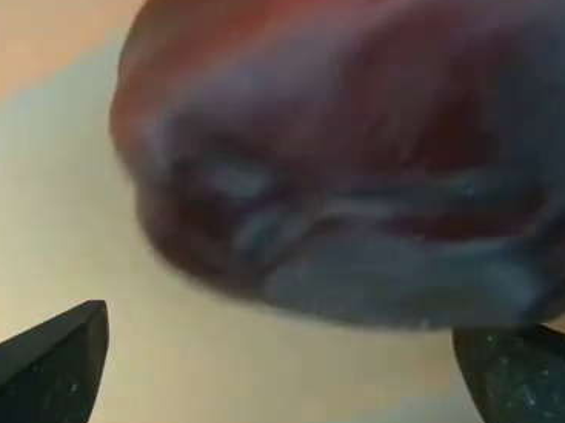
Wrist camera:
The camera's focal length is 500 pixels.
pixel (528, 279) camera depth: 3 inches
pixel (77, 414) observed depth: 3 inches
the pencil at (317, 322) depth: not in view
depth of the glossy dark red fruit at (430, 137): 3 inches
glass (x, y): glass not visible
